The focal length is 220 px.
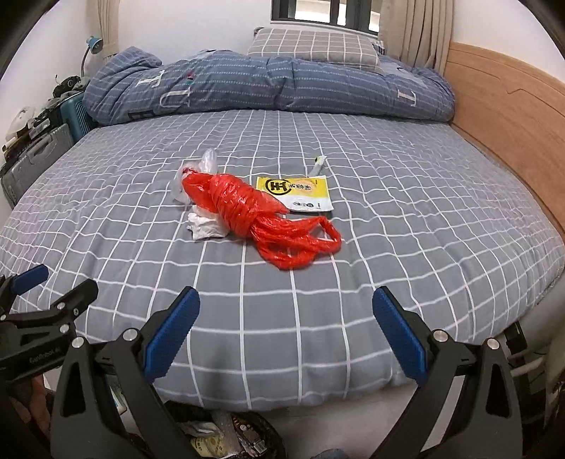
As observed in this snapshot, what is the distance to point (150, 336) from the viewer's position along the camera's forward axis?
0.209 feet

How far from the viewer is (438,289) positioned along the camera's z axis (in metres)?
0.211

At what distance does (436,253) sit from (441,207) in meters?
0.135

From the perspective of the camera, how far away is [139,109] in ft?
2.220

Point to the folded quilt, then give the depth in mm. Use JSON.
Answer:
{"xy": [268, 84], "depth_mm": 654}

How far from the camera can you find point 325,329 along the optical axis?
7.12 inches

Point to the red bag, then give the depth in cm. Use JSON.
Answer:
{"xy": [244, 204], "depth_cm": 22.3}

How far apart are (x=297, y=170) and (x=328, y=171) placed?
6.0 cm

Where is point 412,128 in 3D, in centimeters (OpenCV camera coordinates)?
(55.0, -44.5, 76.8)

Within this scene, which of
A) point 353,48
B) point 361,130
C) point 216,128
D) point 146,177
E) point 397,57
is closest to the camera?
point 146,177

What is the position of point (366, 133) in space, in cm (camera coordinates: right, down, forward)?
(24.6, -29.9, 60.2)

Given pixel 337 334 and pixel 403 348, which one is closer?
pixel 403 348

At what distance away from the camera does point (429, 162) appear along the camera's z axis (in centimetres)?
46.7

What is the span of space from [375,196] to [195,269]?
0.293m

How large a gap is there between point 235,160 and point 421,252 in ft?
1.176

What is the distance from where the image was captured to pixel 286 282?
20.6 centimetres

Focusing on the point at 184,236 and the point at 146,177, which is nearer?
the point at 184,236

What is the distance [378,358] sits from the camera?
167mm

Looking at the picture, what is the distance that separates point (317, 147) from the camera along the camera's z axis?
482mm
